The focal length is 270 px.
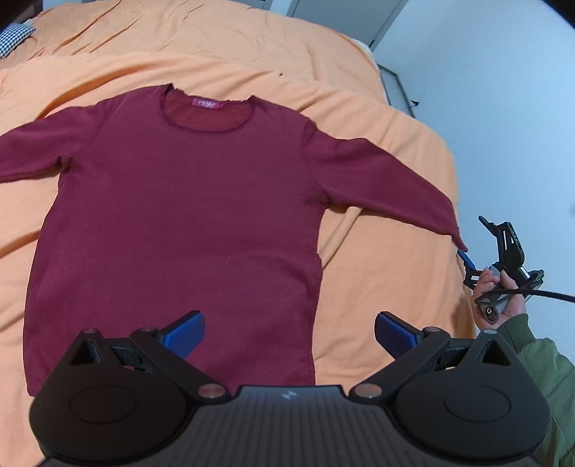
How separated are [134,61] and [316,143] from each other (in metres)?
0.431

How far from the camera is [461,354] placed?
80 mm

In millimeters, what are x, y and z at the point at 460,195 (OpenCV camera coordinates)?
(1034, -342, 1407)

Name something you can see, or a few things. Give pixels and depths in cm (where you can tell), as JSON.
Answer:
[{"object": "green sleeve", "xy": [539, 359]}, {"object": "orange bed cover", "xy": [377, 287], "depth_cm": 39.2}, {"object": "maroon long-sleeved shirt", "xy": [180, 223], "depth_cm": 32.5}, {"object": "checked pillow", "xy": [14, 38]}]

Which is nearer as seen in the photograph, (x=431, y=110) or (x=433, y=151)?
(x=433, y=151)

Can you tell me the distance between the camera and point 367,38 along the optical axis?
1824 mm

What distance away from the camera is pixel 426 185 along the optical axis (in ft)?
1.641

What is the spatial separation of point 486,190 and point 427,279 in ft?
4.031

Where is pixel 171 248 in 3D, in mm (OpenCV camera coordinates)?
(-152, -3, 308)

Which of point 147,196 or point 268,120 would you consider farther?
point 268,120

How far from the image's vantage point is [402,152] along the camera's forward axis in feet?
1.689

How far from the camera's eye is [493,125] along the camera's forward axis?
3.674ft

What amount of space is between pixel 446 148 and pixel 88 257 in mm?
844

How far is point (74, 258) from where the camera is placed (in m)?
0.252

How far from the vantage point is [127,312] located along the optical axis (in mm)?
257

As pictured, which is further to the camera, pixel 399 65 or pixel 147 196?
pixel 399 65

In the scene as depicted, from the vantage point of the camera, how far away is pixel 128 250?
0.940 feet
